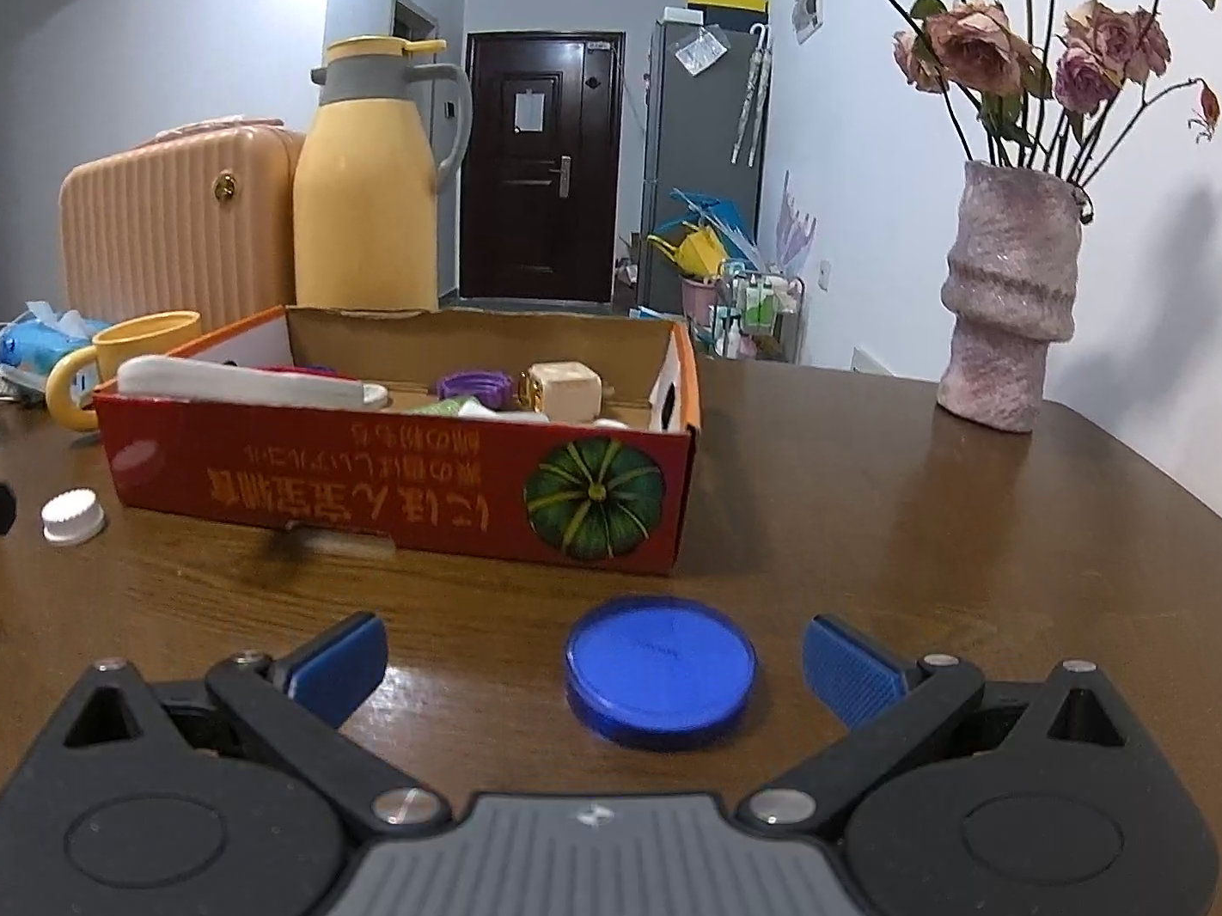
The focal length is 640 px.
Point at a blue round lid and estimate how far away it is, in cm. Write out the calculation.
Position in the image: (660, 672)
Edges: (567, 670), (754, 676)
Apparent size = sqrt((754 - 567)^2 + (676 - 670)^2) = 187 px
True size ≈ 6.4 cm
Distance from the camera = focal length * true size / apparent size = 640 * 6.4 / 187 = 21.9 cm
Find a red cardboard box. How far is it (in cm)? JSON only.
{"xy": [455, 485], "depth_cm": 27.2}
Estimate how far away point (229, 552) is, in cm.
27.6
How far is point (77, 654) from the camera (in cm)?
19.4
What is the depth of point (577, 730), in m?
0.200
